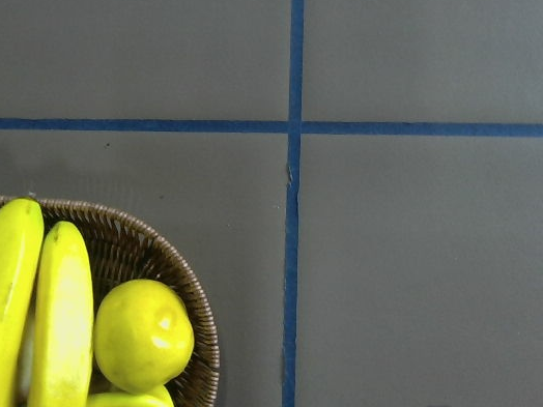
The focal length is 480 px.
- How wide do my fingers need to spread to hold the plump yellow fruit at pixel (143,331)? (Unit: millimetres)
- Roughly 68 millimetres
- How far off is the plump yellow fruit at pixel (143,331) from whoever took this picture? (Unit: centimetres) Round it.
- Roughly 33 centimetres
